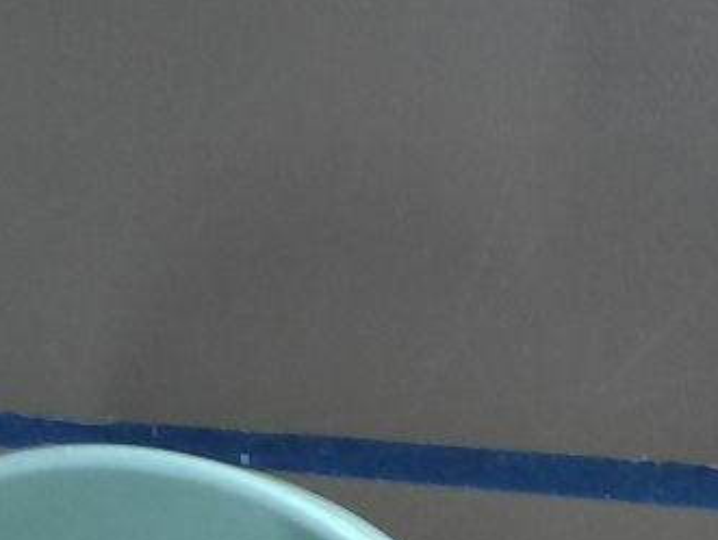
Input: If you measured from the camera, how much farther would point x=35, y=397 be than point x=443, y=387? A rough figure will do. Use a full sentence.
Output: From the viewpoint, point x=35, y=397 is farther than point x=443, y=387 by approximately 42 millimeters.
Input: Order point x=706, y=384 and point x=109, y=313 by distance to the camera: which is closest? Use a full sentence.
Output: Of point x=109, y=313 and point x=706, y=384, the one nearer the lens is point x=706, y=384.
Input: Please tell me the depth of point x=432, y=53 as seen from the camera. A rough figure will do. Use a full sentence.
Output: As far as I can tell, point x=432, y=53 is 257 millimeters from the camera.
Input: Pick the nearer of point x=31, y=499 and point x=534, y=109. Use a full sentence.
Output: Of point x=31, y=499 and point x=534, y=109, the camera is closer to point x=31, y=499.
